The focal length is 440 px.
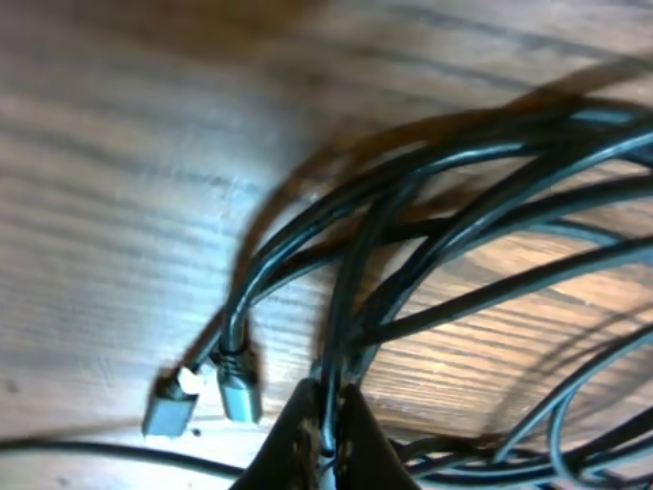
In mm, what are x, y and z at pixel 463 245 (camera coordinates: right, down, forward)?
(27, 0, 88)

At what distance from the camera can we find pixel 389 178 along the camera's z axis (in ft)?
0.27

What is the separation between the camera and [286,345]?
0.12 metres

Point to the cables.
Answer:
(483, 233)

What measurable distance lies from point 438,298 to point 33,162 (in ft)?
0.29

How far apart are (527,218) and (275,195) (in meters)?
0.05

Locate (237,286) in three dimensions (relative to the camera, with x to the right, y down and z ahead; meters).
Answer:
(-0.020, 0.009, 0.100)

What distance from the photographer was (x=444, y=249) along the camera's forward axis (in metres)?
0.09

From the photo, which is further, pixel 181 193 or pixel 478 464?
pixel 478 464

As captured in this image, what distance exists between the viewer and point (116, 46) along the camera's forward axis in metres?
0.07

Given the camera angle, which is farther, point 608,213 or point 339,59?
point 608,213

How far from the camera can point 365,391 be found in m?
0.14

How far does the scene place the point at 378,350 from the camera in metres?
0.12

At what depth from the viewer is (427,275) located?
9.3 centimetres

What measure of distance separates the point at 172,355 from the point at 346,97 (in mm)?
87

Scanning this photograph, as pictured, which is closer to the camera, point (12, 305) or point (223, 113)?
point (223, 113)

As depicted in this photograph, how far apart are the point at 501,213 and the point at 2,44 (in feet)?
0.29

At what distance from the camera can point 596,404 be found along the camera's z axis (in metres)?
0.15
